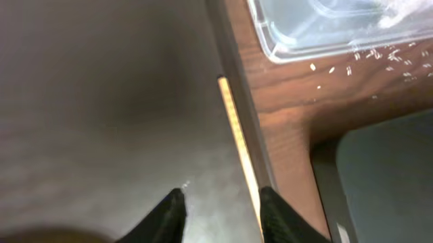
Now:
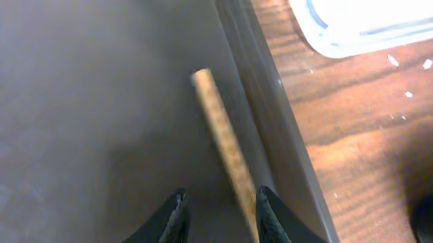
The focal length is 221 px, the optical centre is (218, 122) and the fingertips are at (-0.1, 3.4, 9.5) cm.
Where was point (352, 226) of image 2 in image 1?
[278, 156]
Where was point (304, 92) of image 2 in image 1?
[259, 83]
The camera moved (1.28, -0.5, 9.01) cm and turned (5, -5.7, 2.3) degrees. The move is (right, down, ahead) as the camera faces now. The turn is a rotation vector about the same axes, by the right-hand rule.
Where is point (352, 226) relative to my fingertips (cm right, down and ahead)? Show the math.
Same point in image 1: (278, 156)
Lens distortion: small
With the camera's turn undone = (278, 156) rotated by (-5, 5.7, -2.3) degrees = (305, 175)
Parallax in y = 175 - 226 = -51 px
Pixels from centre = 175 - 122 = 53 px
Depth = (focal length * move down - pixels from centre * move ahead) / parallax = (221 * (-0.5) - 53 * 9.01) / (-51) = (-110.5 - 477.53) / (-51) = -588.03 / (-51) = 11.5 cm
Right of the camera ~ 7.1 cm
Down from the camera ~ 5.5 cm
Offset = (right, down, depth) - fingertips = (7.1, 5.5, 11.5) - (-0.1, 3.4, 9.5) = (7.2, 2.1, 2.0) cm
Between the fingers? no
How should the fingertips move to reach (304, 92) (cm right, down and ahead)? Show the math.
Same point in image 1: (259, 83)
Lens distortion: small
With the camera's turn undone = (259, 83) rotated by (-5, 5.7, -2.3) degrees = (280, 100)
Parallax in x = 280 - 304 = -24 px
Pixels from centre = 280 - 218 = 62 px
Depth = (focal length * move right - pixels from centre * move ahead) / parallax = (221 * 1.28 - 62 * 9.01) / (-24) = (282.88 - 558.62) / (-24) = -275.74 / (-24) = 11.5 cm
Right of the camera = (x - centre x) * depth / focal length = (304 - 218) * 11.5 / 221 = 4.5 cm
Down from the camera = (y - centre y) * depth / focal length = (92 - 122) * 11.5 / 221 = -1.6 cm
Offset = (right, down, depth) - fingertips = (4.5, -1.6, 11.5) - (-0.1, 3.4, 9.5) = (4.6, -5.0, 2.0) cm
Between the fingers? no
